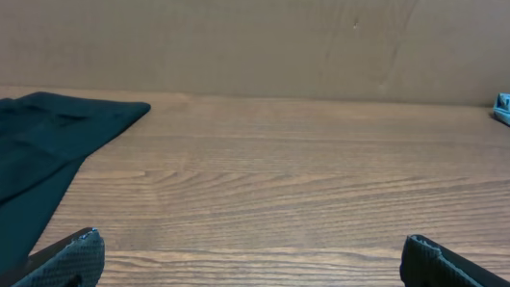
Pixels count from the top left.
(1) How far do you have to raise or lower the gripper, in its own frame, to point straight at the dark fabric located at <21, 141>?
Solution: Down 0.108 m
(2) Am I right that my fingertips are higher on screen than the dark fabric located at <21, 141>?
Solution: No
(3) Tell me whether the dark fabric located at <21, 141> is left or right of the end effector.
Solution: Left
